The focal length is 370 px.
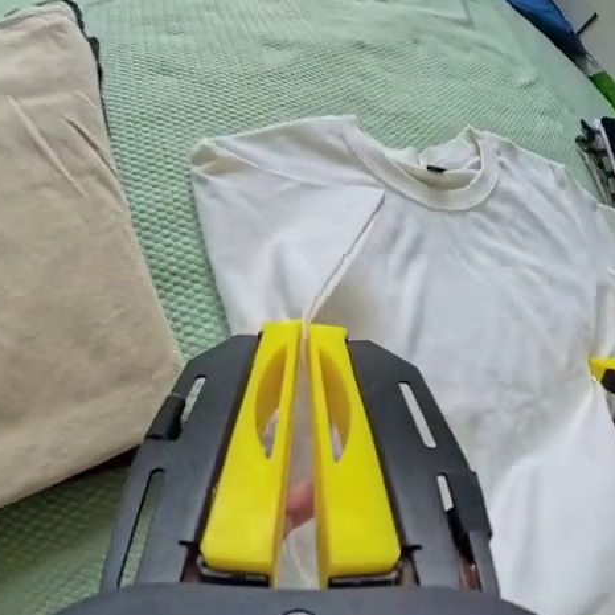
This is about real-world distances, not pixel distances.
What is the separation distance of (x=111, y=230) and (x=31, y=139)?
0.088 metres

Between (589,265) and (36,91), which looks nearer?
(36,91)

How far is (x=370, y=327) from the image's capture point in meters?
0.293

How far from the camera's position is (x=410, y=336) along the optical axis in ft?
0.986

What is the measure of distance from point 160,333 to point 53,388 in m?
0.070

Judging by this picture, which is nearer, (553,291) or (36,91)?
(36,91)

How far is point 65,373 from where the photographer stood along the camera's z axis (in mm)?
175

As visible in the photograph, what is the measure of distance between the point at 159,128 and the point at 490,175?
368 mm

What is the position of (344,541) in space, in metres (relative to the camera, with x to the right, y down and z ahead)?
(0.007, 0.044, 0.061)

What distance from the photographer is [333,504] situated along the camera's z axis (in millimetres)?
68

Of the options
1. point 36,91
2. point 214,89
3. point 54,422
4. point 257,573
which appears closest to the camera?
point 257,573

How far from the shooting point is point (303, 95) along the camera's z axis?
1.221 feet

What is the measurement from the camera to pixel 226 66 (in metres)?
0.350

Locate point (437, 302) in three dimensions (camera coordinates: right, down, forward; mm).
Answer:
(116, -6, 322)

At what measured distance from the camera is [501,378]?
313 millimetres

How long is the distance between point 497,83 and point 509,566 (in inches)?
27.56

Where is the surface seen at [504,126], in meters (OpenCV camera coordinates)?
(0.290, -0.276, 0.478)

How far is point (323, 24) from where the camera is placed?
446mm

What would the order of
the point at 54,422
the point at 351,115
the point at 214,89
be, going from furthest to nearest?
the point at 351,115
the point at 214,89
the point at 54,422

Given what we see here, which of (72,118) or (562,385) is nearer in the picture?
(72,118)

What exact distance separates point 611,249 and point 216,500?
651 mm

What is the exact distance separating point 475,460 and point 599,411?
196mm

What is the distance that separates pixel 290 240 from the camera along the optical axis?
0.295 m
